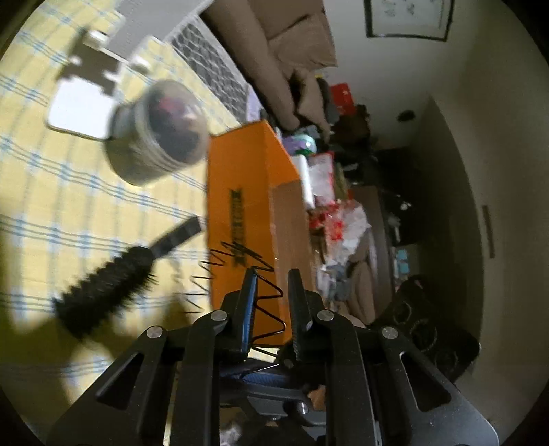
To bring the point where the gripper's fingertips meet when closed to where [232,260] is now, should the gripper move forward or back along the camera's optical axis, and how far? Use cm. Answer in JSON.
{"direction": "forward", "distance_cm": 11.0}

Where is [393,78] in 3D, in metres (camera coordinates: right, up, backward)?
(1.416, 1.675, -1.765)

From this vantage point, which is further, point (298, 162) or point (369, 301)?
point (369, 301)

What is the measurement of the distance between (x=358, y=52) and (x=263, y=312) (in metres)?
2.315

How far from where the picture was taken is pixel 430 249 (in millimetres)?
3139

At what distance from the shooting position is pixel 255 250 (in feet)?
0.758

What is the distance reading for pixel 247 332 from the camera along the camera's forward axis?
72 millimetres

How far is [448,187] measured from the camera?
7.510 ft

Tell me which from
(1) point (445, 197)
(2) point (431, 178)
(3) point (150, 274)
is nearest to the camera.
(3) point (150, 274)

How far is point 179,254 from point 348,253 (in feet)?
5.538

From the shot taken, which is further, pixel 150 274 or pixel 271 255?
pixel 271 255

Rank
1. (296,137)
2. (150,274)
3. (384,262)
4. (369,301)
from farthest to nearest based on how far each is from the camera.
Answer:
(384,262), (369,301), (296,137), (150,274)

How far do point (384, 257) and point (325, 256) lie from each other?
1.708m

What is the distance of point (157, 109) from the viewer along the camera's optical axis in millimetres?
121

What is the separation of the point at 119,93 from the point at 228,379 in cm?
23.6

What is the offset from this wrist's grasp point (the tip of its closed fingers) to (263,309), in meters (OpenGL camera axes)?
(-0.009, -0.060, -0.083)

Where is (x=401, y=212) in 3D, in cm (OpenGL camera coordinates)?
(144.7, 10.0, -205.9)

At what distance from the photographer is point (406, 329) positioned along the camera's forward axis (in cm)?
10.7

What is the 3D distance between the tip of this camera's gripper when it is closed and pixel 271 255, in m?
0.092

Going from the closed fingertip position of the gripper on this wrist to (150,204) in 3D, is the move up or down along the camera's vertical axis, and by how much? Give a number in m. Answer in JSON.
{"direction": "up", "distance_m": 0.050}

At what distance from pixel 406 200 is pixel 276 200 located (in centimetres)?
218.2

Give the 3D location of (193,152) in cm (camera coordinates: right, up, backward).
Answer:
(-6.5, 5.7, -16.0)

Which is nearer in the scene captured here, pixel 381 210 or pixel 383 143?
pixel 381 210

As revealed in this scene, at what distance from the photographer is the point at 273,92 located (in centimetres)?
107.7

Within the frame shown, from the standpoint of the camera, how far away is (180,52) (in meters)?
0.225

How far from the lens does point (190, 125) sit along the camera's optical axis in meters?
0.160

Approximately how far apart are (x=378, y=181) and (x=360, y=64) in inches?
84.18
